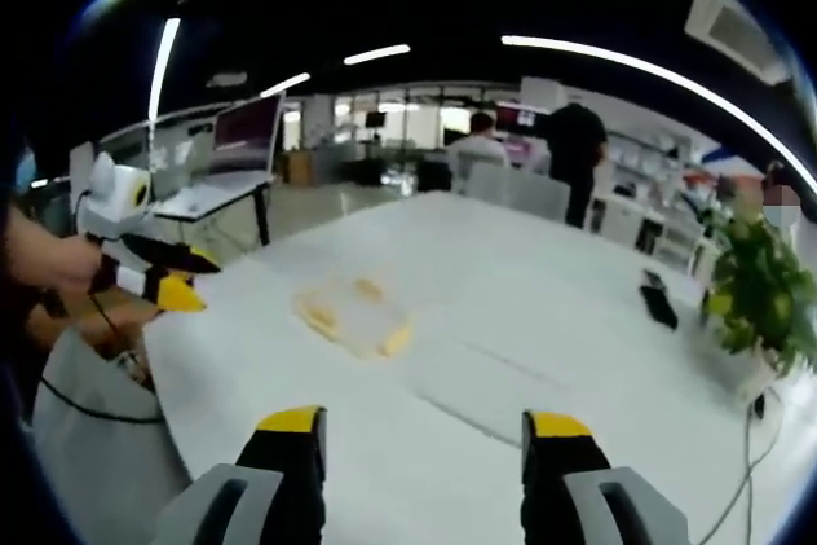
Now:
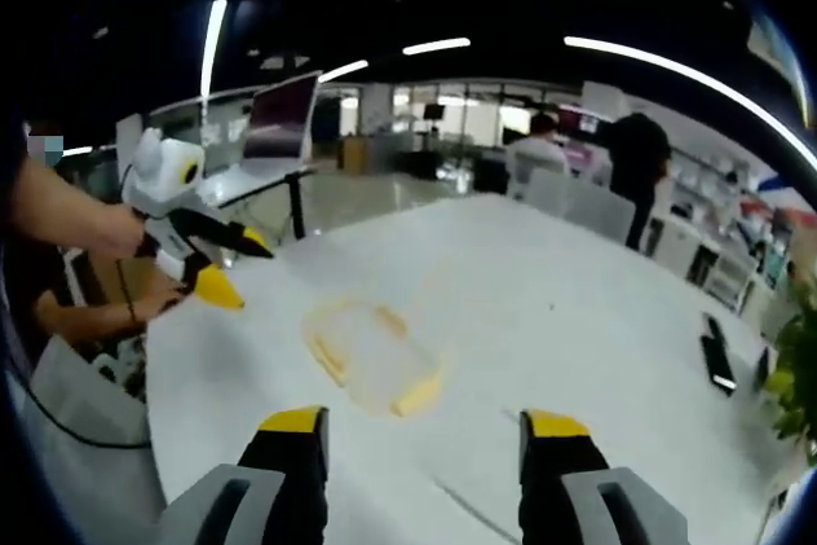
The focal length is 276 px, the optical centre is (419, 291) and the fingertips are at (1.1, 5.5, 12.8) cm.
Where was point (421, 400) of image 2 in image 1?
[401, 343]
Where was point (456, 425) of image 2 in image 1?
[433, 357]
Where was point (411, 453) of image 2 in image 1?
[398, 382]
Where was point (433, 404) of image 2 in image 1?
[411, 345]
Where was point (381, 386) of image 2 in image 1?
[367, 337]
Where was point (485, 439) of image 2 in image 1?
[459, 365]
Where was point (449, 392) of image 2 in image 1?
[423, 336]
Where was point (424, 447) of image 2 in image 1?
[410, 375]
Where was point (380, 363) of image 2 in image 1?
[363, 321]
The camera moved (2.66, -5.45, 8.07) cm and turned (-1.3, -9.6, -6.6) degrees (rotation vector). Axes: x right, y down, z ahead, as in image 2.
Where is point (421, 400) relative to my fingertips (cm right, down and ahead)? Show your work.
In image 1: (401, 343)
Lens distortion: too large to triangulate
Depth ≈ 27.3 cm
Right of the camera ≈ 0.1 cm
Down from the camera ≈ 11.4 cm
Offset = (right, down, depth) - fingertips = (0.1, 11.4, 27.3) - (1.1, 5.5, 12.8) = (-1.0, 5.9, 14.5) cm
Would closing now pinch that exact spot? no
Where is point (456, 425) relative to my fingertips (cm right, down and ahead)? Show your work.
In image 1: (433, 357)
Lens distortion: too large to triangulate
Depth ≈ 25.0 cm
Right of the camera ≈ 3.7 cm
Down from the camera ≈ 13.3 cm
Offset = (right, down, depth) - fingertips = (3.7, 13.3, 25.0) - (1.1, 5.5, 12.8) = (2.6, 7.8, 12.2) cm
Would closing now pinch that exact spot? no
